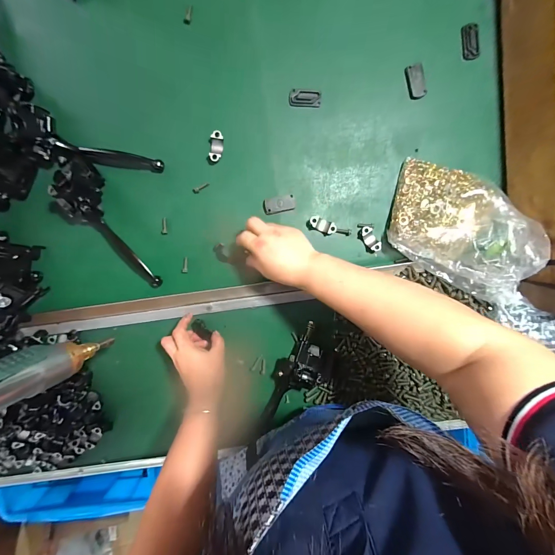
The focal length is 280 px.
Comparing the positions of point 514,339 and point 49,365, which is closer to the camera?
point 514,339

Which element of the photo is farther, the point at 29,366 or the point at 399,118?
the point at 399,118

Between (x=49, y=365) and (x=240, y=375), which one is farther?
(x=240, y=375)

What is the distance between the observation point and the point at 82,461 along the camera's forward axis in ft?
1.617

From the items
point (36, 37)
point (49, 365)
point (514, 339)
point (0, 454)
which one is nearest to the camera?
point (514, 339)

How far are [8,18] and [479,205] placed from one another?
0.763m

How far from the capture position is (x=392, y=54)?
1.468 ft

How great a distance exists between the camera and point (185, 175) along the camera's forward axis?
44.7cm

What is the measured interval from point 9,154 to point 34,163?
0.030 m

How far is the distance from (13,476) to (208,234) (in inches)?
22.80

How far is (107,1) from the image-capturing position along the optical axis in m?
0.420

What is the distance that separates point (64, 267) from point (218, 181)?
29.8cm

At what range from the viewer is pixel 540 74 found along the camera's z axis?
370 mm

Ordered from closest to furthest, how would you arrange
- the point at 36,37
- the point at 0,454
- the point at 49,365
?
the point at 49,365 → the point at 36,37 → the point at 0,454

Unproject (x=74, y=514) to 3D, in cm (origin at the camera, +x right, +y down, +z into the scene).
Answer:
(-51.6, 60.3, 71.4)

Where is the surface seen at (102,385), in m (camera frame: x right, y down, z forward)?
(-0.308, 0.190, 0.494)

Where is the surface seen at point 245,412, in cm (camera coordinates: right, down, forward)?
(-5.4, 22.4, 46.7)

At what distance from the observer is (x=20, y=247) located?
44.7 cm

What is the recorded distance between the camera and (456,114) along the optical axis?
17.29 inches

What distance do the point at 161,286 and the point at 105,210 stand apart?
0.147 metres

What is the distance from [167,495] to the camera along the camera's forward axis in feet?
1.051

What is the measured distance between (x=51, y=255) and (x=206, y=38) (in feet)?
1.412

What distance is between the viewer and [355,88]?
0.456 metres
